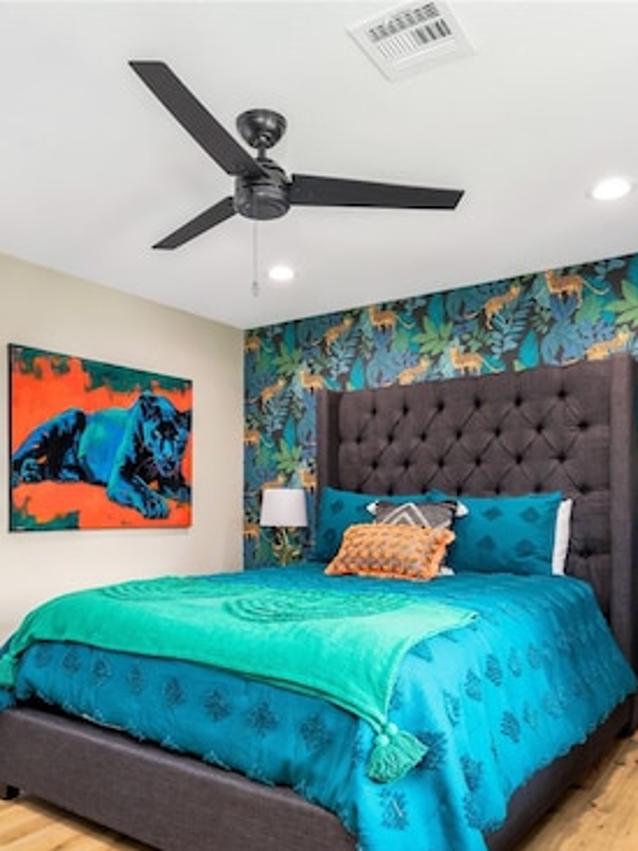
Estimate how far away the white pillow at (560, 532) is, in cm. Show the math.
Edges: (566, 498), (557, 575)
Physical size ≈ 35.9 cm
Size in the image = √((566 − 557)² + (575 − 498)²) = 78 px
Focal length ≈ 710 px
Distance = focal length × physical size / size in the image = 710 × 35.9 / 78 = 326.8 cm
